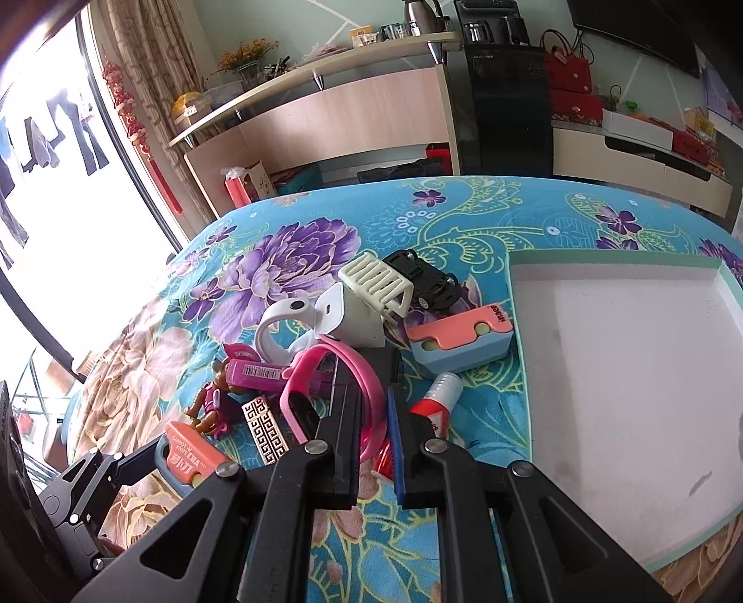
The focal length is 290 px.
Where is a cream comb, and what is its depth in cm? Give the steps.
Location: (376, 278)
Opposite edges: (351, 261), (408, 309)
Size in pixels = √((408 − 351)² + (309 − 261)²) = 75 px
Actual size ≈ 5.6 cm
Depth = focal length × actual size / size in pixels = 290 × 5.6 / 75 = 21.7 cm
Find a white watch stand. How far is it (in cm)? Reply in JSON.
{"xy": [324, 319], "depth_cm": 18.1}
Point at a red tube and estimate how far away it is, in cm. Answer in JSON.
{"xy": [431, 403], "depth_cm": 15.2}
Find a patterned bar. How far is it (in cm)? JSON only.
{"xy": [264, 426], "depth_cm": 16.9}
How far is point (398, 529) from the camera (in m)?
0.121
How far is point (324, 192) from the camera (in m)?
0.445
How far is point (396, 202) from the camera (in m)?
0.346
